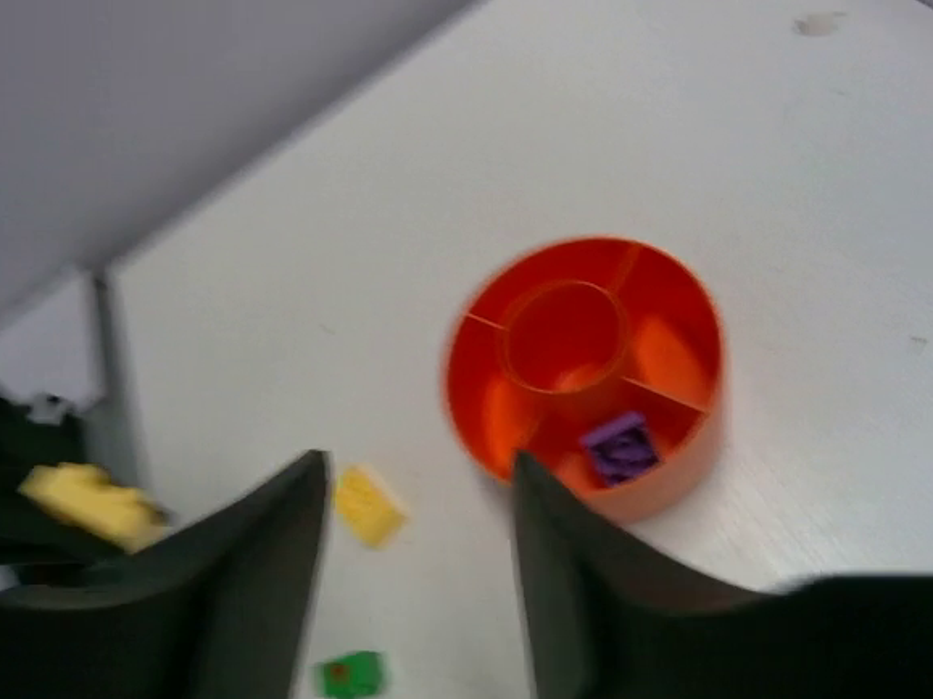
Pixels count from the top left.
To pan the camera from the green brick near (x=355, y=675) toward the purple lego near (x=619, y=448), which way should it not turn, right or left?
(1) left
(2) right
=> (1) left
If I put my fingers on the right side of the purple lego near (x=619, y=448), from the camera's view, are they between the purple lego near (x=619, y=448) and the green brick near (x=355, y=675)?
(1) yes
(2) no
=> (2) no
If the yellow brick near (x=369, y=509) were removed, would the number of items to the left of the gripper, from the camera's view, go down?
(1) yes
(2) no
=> (1) yes
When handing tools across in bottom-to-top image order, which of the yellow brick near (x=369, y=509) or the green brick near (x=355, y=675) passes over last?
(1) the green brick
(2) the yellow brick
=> (2) the yellow brick
